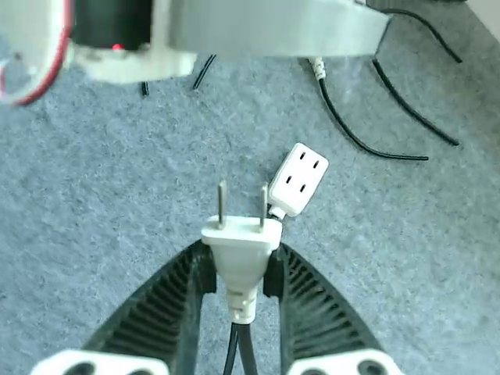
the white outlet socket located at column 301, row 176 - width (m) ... 0.031
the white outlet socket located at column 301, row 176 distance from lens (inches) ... 10.1
